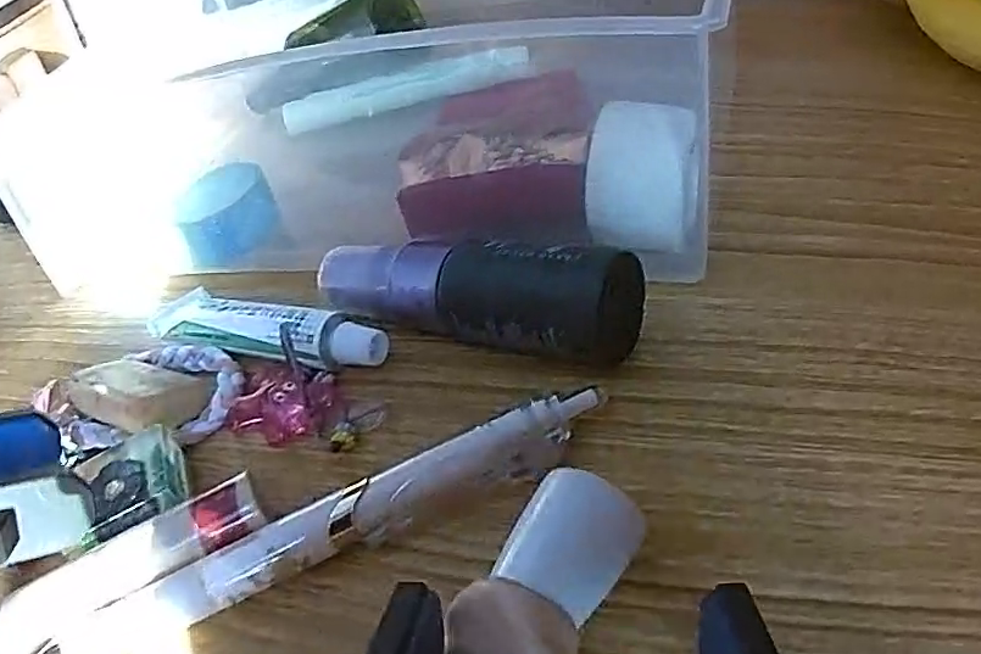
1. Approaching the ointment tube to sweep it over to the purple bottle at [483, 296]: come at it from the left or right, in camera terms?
Left
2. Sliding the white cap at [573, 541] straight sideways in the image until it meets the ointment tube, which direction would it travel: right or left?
Left
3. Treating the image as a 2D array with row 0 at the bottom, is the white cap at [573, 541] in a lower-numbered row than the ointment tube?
Yes
